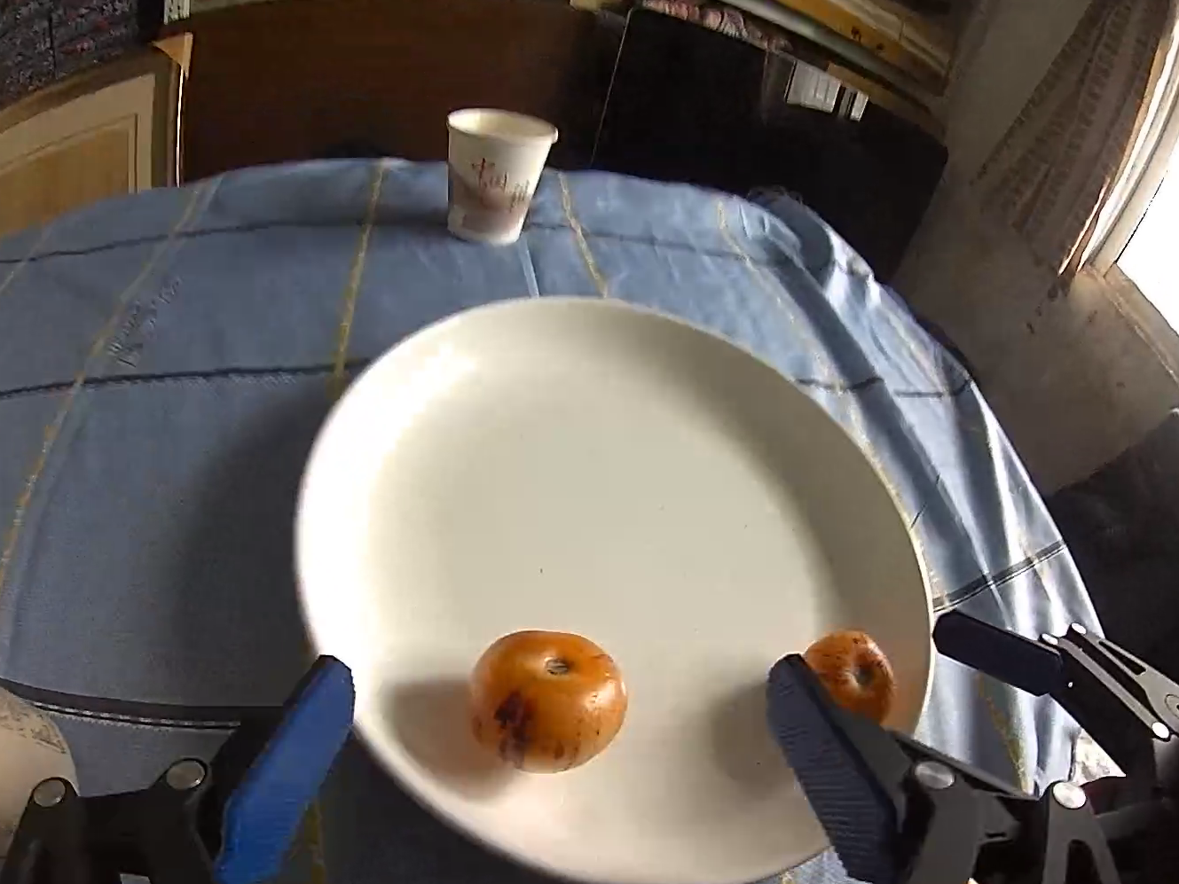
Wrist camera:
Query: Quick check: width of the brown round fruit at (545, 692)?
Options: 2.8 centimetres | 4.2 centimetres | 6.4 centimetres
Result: 4.2 centimetres
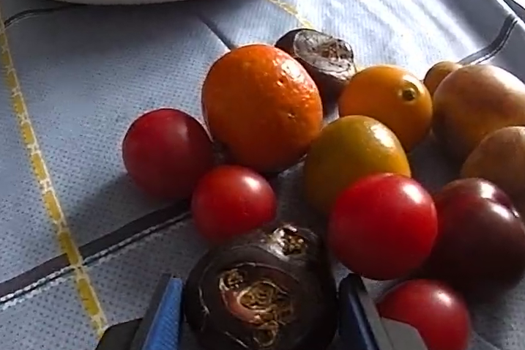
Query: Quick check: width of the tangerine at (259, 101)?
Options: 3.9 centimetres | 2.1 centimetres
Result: 3.9 centimetres
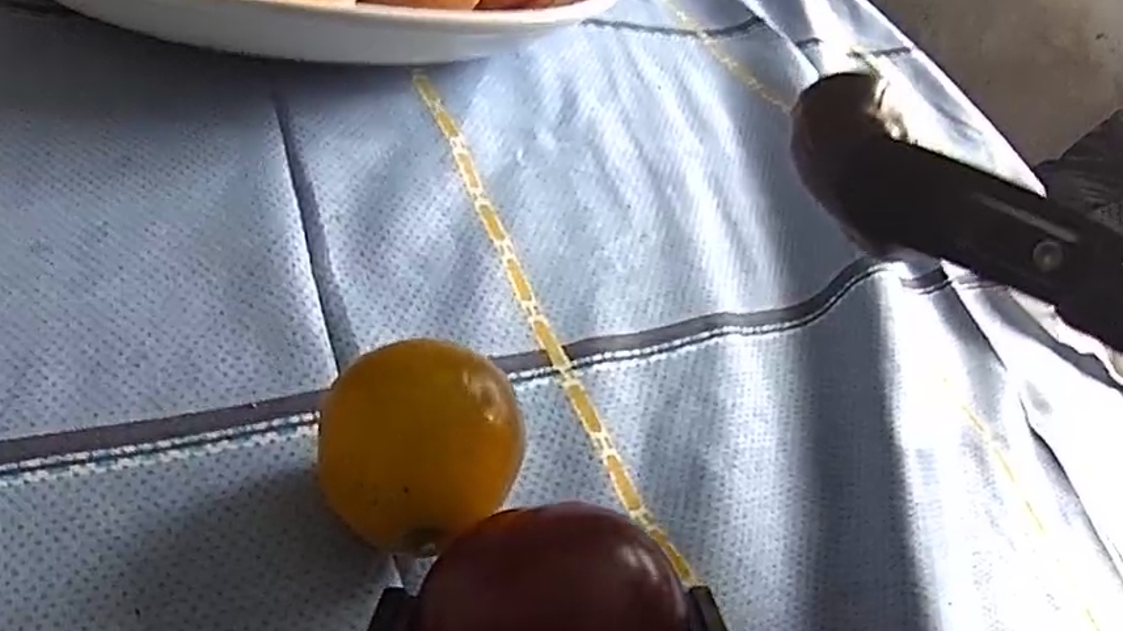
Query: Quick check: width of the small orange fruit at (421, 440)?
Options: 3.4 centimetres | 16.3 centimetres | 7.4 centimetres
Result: 3.4 centimetres
